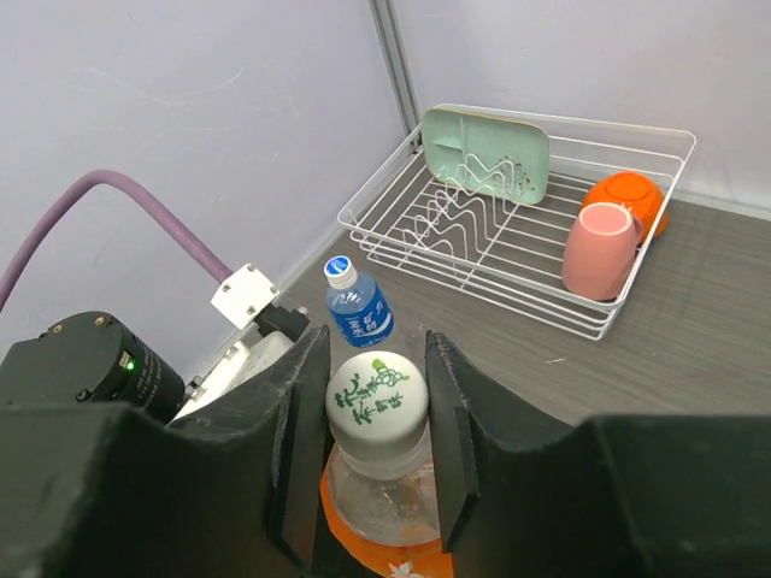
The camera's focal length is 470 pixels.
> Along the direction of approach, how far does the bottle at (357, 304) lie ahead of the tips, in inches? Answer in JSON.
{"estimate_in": 9.1}
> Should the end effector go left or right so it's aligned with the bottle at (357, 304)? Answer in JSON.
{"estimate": "left"}
